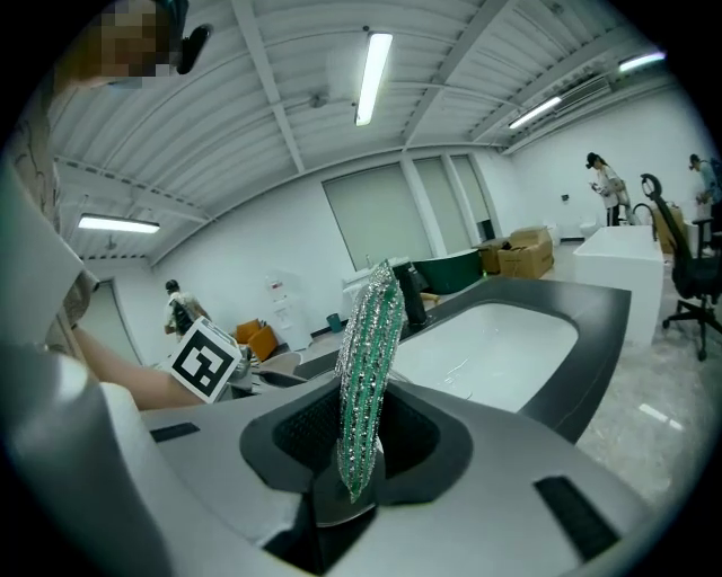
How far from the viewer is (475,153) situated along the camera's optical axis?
288.3 cm

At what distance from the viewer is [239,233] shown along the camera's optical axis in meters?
2.51

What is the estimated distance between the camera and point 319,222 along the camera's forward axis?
8.918ft

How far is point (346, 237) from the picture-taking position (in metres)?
2.93

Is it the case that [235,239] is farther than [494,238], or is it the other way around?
[494,238]

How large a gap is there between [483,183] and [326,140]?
357.0 centimetres

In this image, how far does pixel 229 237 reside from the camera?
8.163 feet

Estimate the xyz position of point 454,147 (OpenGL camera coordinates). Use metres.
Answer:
(2.090, 3.365, -2.850)

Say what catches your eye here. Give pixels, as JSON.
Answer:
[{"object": "scrubber", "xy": [371, 349]}]

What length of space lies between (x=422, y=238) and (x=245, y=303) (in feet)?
11.64

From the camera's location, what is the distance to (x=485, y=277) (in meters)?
2.45

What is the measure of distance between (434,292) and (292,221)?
2.75 metres

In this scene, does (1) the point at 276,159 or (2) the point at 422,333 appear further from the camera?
(1) the point at 276,159

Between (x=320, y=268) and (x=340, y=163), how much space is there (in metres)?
1.96

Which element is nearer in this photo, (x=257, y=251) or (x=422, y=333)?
(x=422, y=333)

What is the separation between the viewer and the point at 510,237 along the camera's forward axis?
223.6 cm

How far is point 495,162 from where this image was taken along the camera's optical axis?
2.96 metres

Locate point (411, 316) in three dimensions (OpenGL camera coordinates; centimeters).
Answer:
(14.1, -6.1, -47.6)
